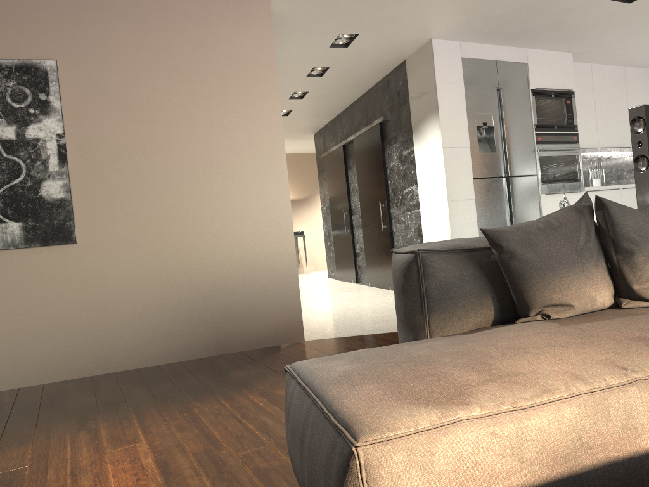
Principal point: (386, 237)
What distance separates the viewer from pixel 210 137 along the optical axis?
386 centimetres

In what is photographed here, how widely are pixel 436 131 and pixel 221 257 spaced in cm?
249

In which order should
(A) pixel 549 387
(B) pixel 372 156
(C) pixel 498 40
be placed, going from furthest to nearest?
1. (B) pixel 372 156
2. (C) pixel 498 40
3. (A) pixel 549 387

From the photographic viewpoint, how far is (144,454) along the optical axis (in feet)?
6.90

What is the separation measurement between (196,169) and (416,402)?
3.12 m

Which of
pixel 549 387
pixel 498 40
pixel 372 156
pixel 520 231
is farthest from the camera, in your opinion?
pixel 372 156

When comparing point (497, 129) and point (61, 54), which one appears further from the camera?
point (497, 129)

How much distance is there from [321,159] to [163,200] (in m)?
5.74

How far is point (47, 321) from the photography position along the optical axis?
350 cm

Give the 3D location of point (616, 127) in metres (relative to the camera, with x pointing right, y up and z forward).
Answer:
(2.86, 1.38, 6.92)

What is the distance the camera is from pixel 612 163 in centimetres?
737

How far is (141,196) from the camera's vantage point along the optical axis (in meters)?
3.70

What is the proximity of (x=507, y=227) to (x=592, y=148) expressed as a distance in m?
5.37

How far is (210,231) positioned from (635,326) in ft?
9.90

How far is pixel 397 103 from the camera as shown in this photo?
20.2 ft

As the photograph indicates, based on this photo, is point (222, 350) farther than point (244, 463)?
Yes

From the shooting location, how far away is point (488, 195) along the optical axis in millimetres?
5543

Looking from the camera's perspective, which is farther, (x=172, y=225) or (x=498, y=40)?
(x=498, y=40)

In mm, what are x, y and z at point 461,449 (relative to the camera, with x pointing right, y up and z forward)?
(142, -401, 1056)

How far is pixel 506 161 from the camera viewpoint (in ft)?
18.7

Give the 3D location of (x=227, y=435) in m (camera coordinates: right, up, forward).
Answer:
(-0.63, -0.79, 2.22)

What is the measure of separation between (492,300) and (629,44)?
5350mm

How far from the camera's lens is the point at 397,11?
4515 mm
